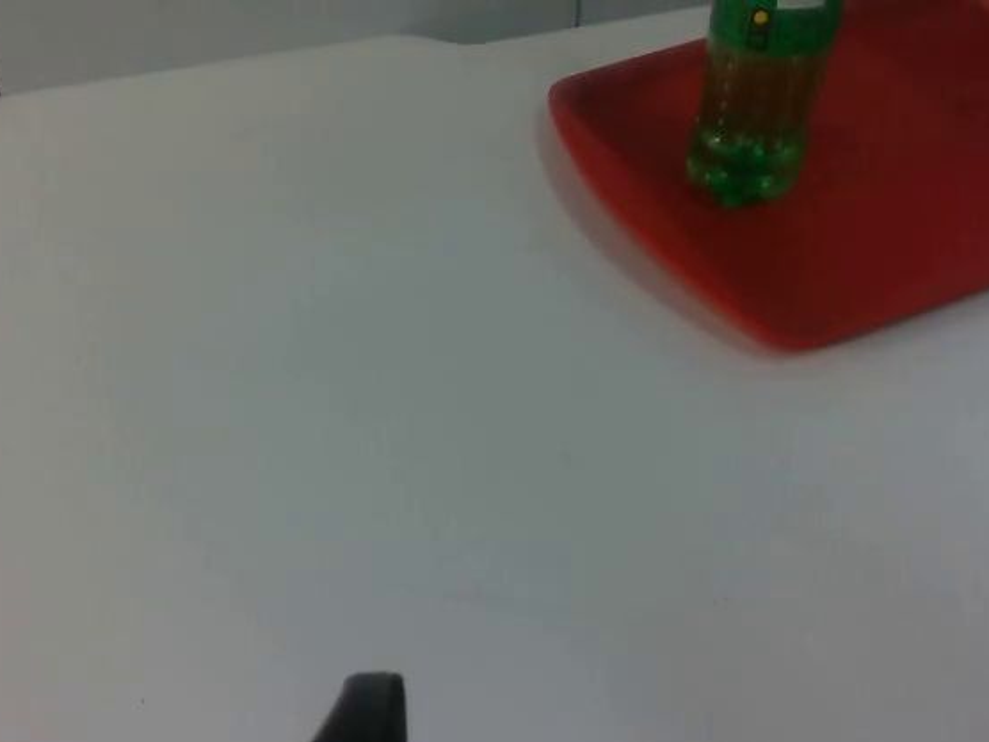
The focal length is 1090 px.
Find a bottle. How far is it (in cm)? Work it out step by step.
Position in the image: (771, 45)
Edges: (702, 89), (811, 107)
Apparent size = √((811 − 702)² + (107 − 89)²) = 110 px
True size ≈ 5.6 cm
Depth = focal length × true size ÷ apparent size = 1090 × 5.6 ÷ 110 = 55.5 cm
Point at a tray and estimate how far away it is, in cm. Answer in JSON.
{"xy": [881, 235], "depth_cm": 60.0}
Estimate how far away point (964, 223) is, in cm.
60.6
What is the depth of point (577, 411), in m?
0.52
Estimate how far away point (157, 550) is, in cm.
47.3
